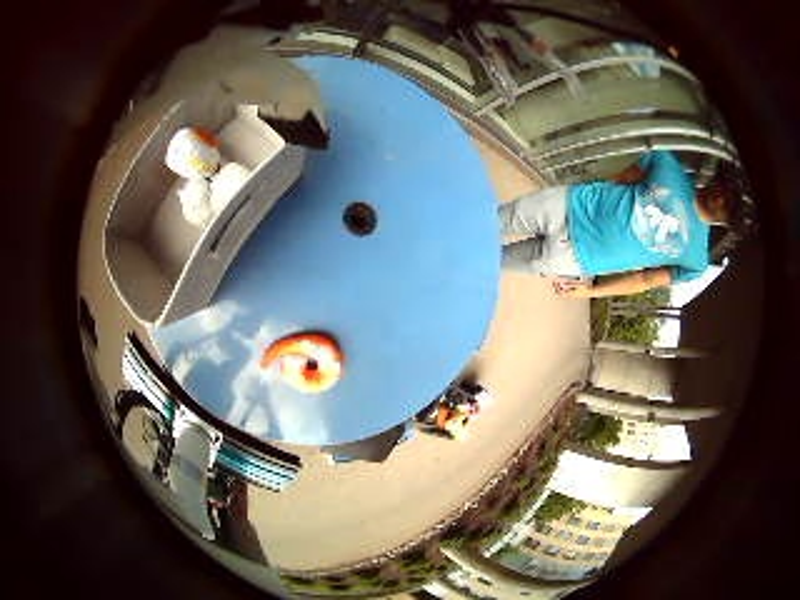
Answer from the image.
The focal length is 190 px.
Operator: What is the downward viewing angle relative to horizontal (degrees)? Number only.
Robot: 60
